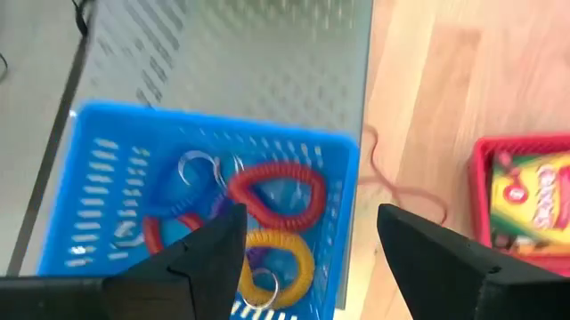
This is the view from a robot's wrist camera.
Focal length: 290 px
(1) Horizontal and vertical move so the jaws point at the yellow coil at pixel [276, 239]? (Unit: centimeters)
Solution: It needs 1.7 cm left and 4.7 cm down.
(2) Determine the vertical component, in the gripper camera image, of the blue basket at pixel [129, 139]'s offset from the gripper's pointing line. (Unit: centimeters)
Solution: That's 1.0 cm up, gripper frame.
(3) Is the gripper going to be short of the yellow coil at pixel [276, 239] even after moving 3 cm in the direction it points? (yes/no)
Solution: Yes
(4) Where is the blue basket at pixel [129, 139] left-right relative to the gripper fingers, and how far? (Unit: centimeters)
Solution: 10.6 cm left, more or less.
